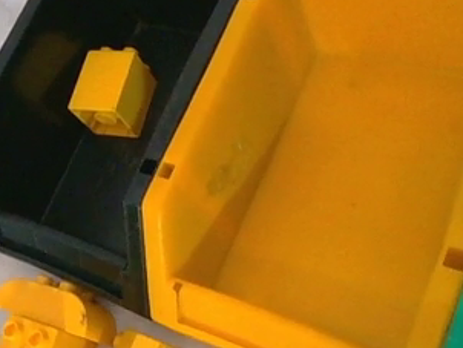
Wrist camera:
**Suppose a robot must pull the yellow brick at (114,91), not push it, so it lines up with the image centre. Which side of the yellow brick at (114,91) should the gripper hold, left or right?**
Right.

**Where should a highlight box go to cover the yellow bin at (318,201), left or right?**
Right.

**If you could just squeeze the yellow brick at (114,91) through an opening, would the yellow bin at (318,201) make it through that same opening?**
No.

**Should a rope on the yellow brick at (114,91) be pulled rightwards to centre it in the frame?**
Yes.

